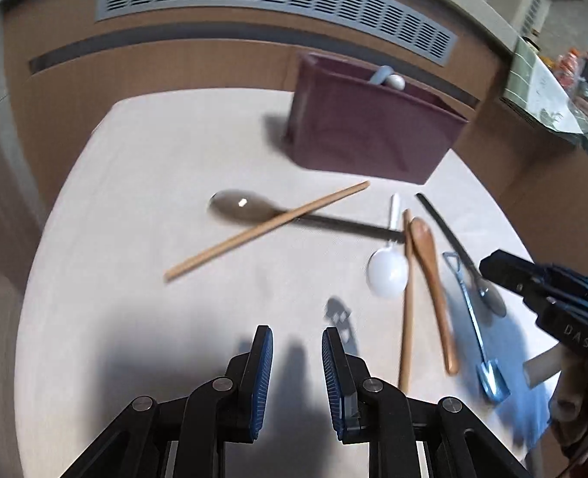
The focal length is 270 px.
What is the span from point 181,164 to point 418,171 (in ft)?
0.84

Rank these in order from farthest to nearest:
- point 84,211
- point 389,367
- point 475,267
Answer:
point 475,267 > point 84,211 > point 389,367

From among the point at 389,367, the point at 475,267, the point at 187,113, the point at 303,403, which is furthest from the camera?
the point at 187,113

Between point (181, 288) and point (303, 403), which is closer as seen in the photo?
point (303, 403)

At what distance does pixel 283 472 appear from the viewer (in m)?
0.10

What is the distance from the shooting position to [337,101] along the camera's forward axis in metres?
0.20

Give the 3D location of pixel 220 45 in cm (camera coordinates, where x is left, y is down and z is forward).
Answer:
(10.8, -29.0, 30.7)

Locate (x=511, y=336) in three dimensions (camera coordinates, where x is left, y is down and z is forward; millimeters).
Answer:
(-217, 91, 185)

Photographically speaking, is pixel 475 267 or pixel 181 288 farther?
pixel 475 267

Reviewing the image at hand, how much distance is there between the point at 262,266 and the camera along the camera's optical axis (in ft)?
0.58

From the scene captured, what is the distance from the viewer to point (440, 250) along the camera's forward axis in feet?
0.76

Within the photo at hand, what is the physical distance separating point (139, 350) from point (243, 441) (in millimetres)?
95

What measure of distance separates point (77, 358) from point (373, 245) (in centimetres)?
23.1

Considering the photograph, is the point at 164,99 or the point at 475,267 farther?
the point at 164,99

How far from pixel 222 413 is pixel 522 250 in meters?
0.43

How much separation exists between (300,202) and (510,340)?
24.6 cm

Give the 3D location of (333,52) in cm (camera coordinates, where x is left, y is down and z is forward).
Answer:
(-6.3, -30.8, 35.6)

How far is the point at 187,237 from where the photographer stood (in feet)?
0.59

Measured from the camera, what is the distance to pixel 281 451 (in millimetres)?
105

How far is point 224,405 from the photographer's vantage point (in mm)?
67

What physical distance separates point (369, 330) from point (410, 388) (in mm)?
49

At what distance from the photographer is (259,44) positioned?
1.054ft

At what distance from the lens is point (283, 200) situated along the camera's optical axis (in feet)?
0.73
